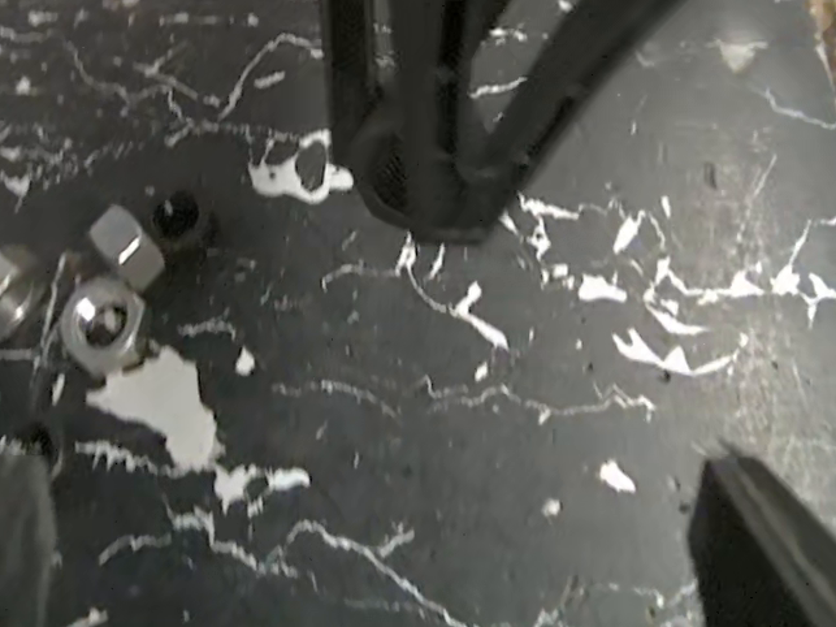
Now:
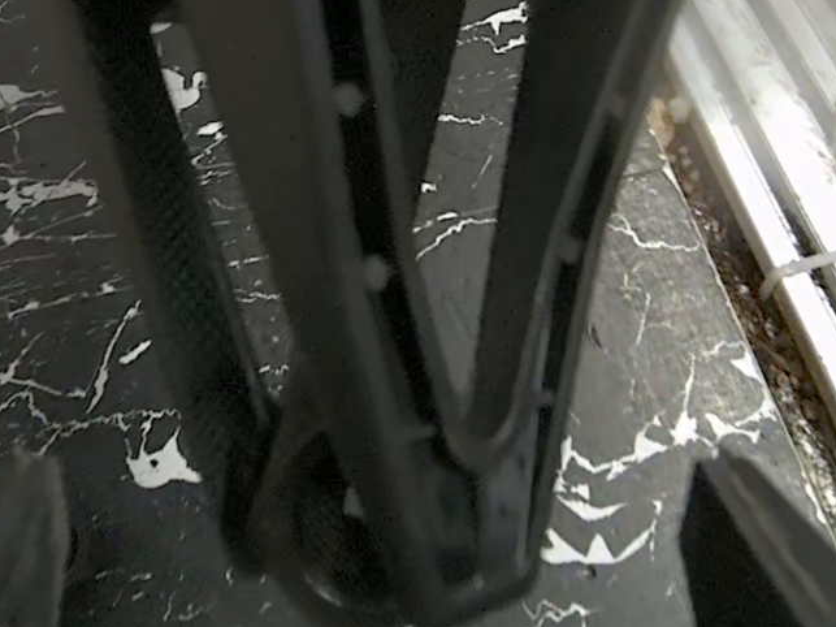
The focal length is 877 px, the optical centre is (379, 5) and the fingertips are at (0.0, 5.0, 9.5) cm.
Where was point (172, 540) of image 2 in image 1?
[278, 241]
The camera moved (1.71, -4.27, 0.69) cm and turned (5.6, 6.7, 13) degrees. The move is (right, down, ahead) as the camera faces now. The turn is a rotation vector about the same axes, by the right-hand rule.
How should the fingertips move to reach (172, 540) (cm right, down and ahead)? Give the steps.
Same point in image 1: (278, 241)
Lens distortion: small, but non-square pixels can throw off triangulation
Depth by eye ≈ 26.0 cm
Right of the camera ≈ -6.1 cm
Down from the camera ≈ 14.9 cm
Offset = (right, down, depth) - fingertips = (-6.1, 14.9, 26.0) - (0.0, 5.0, 9.5) = (-6.1, 9.9, 16.5) cm
Would the fingertips close on that exact spot? no
